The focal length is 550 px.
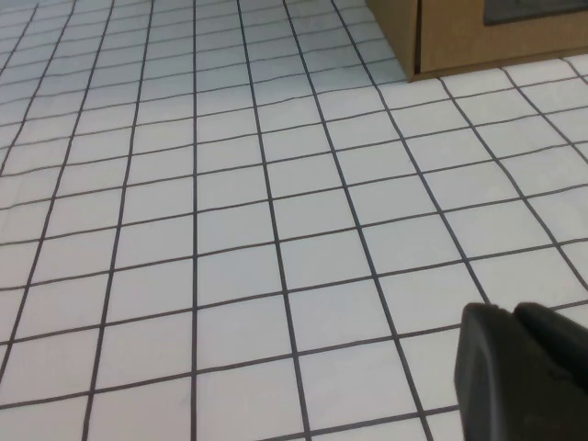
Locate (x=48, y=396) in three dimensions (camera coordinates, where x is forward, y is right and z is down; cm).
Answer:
(26.2, -11.2, 7.9)

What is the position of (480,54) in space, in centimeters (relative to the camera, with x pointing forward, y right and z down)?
(42.3, 14.5, -13.0)

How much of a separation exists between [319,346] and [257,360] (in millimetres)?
30

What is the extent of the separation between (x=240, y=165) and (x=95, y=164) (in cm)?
10.7

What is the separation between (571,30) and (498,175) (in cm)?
16.2

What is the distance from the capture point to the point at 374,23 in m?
0.520

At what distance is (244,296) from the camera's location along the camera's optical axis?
294 mm

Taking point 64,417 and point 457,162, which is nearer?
point 64,417

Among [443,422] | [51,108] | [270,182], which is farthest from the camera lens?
[51,108]

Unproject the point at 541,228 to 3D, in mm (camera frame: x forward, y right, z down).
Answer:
(305, 138, 0)

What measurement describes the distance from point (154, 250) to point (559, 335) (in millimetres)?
261

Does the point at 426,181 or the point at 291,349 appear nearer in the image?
the point at 291,349

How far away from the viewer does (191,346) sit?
0.273 metres

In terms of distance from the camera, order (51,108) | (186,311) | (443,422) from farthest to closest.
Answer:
(51,108) → (186,311) → (443,422)

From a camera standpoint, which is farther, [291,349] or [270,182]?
[270,182]

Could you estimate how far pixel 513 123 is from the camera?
0.379 m

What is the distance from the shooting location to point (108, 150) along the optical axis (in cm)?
41.1

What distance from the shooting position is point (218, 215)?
0.344 metres

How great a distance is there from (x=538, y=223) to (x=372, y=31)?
27.3 cm

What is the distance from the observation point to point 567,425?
7.2 cm

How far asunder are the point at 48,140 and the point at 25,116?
2.03 inches

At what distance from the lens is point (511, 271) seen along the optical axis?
0.936ft

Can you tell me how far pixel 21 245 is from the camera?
34.4 centimetres
